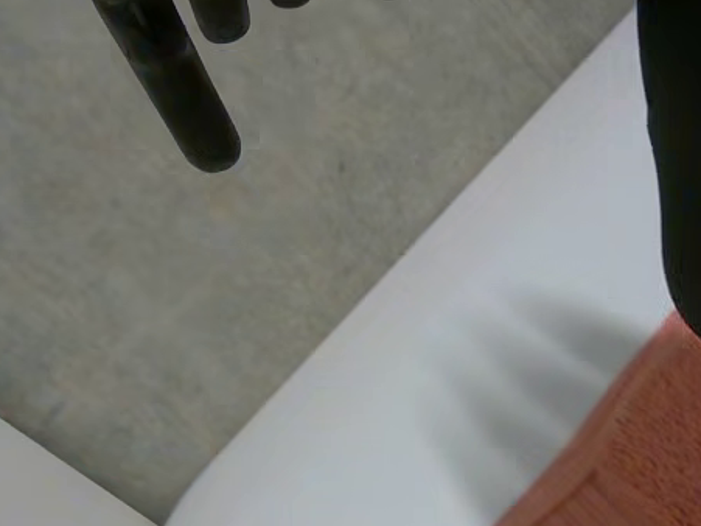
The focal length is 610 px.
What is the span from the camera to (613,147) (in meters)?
0.379

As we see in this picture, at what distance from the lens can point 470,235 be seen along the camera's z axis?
47.5cm

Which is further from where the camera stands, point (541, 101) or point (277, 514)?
point (541, 101)

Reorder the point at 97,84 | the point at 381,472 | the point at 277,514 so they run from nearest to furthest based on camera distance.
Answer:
the point at 381,472
the point at 277,514
the point at 97,84

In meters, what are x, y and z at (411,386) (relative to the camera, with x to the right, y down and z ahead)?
(0.037, 0.075, 0.373)

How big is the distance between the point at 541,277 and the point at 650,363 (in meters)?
0.121

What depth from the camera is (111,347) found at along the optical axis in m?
0.574

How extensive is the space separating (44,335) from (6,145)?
0.166m

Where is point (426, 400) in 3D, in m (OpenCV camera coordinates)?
(0.043, 0.077, 0.344)

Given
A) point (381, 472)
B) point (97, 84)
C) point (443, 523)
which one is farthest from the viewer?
point (97, 84)

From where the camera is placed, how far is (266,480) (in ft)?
1.499

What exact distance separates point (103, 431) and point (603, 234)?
1.577 feet

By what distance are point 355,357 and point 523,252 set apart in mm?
172

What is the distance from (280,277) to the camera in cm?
57.9

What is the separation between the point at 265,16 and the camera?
20.95 inches

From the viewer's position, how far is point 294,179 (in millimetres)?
563

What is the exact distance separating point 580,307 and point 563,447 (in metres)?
0.080

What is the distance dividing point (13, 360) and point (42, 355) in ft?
0.079

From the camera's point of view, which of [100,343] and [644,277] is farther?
[100,343]

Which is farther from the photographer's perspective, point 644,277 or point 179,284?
point 179,284

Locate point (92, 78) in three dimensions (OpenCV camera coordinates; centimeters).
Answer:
(-21.6, -15.6, 52.7)

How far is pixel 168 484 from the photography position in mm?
603

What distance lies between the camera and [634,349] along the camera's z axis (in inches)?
9.20
